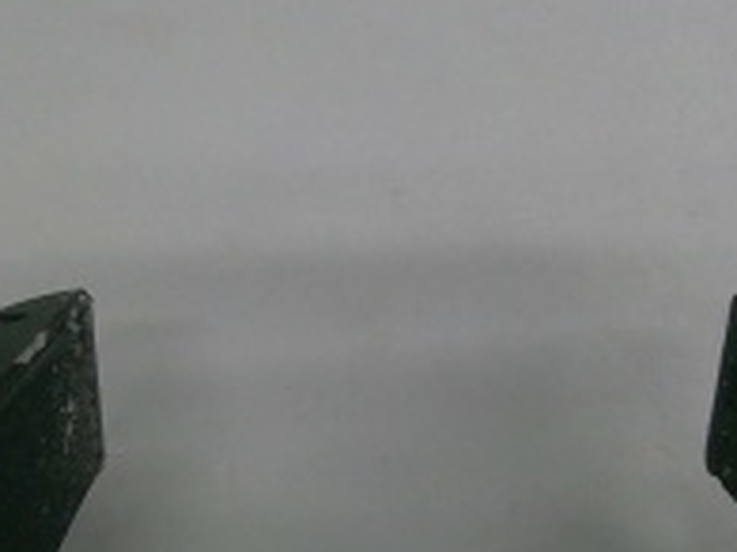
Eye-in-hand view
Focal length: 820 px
Say which is more distant from the camera: the spot at [54, 315] or the spot at [402, 364].
the spot at [402, 364]
How far from the camera would you say the spot at [274, 432] is?
11.6 cm
How far is the spot at [274, 432] away from the spot at [77, 145]?
6.2 cm
Order the spot at [20, 538] and the spot at [360, 470] by distance to the camera: which is closest?
the spot at [20, 538]
